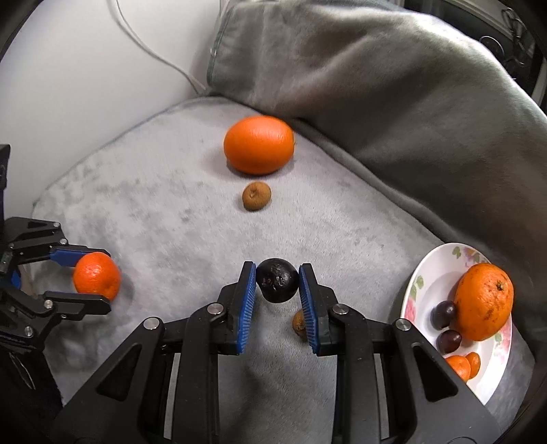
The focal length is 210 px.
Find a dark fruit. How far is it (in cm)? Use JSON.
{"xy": [277, 285], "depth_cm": 11.4}
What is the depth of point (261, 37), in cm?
22.5
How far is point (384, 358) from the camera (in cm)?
6.1
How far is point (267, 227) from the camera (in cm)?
18.8
